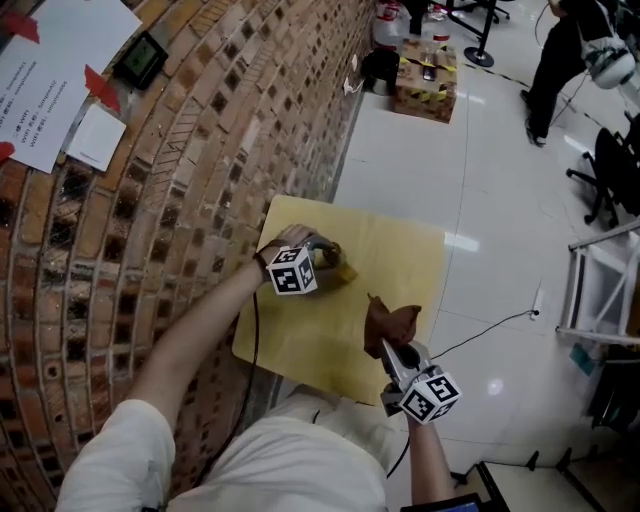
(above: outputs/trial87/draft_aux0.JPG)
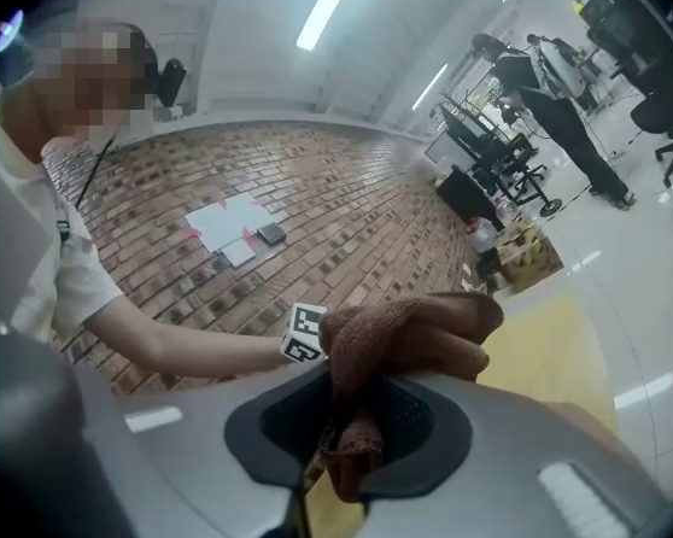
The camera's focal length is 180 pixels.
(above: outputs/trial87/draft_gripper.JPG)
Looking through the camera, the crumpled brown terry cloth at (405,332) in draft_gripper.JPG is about 9 centimetres away.
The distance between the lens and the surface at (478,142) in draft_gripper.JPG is 155 centimetres.
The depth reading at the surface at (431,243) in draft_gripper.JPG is 126 centimetres.
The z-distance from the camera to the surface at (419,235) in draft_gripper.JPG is 123 centimetres.
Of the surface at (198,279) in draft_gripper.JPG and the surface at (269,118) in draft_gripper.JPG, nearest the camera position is the surface at (198,279) in draft_gripper.JPG.
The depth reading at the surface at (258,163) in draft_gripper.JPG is 91 centimetres.
